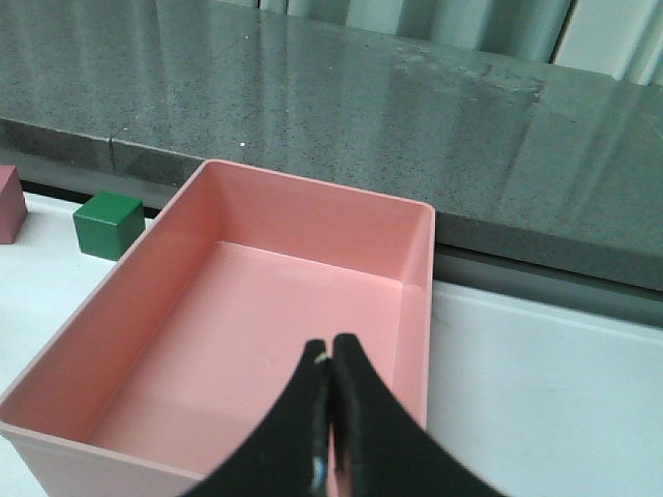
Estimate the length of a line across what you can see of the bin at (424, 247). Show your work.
True size ≈ 24.5 cm
Edge pixels: (62, 328), (429, 328)
Size in pixels = 429 - 62 = 367 px
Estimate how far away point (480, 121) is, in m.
0.702
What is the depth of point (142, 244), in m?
0.401
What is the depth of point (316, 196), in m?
0.506
